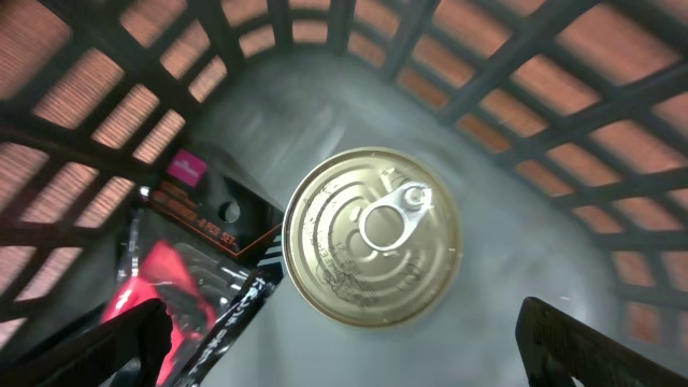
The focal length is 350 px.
The true width of the pull-tab tin can seen at (371, 234) is 9.1 cm.
The pull-tab tin can seen at (371, 234) lies at roughly 17.8 cm from the camera.
